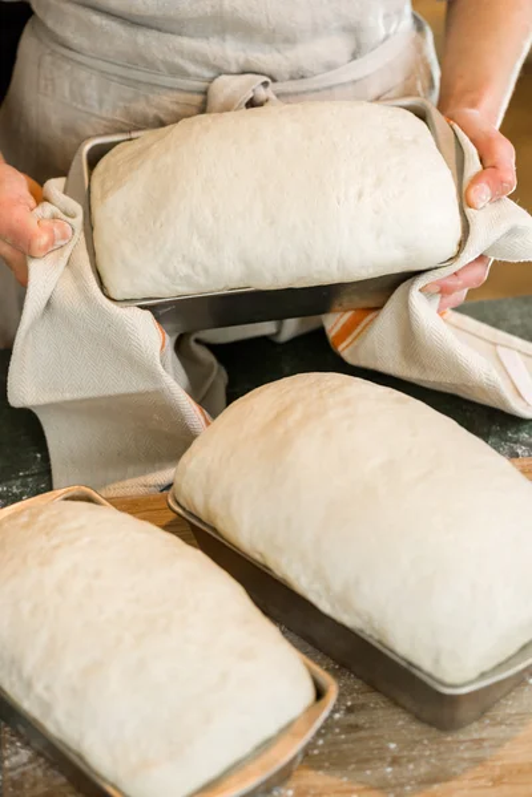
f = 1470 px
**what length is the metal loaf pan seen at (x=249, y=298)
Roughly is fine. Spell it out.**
twenty-four centimetres

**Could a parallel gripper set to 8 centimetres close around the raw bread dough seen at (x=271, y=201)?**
no

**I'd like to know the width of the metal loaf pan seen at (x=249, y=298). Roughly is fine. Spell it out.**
fourteen centimetres

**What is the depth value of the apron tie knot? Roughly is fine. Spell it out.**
ninety-eight centimetres

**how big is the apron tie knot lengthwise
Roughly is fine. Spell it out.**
four centimetres

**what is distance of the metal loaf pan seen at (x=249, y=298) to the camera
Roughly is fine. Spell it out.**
ninety-one centimetres

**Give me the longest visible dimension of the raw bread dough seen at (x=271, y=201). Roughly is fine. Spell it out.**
twenty-two centimetres

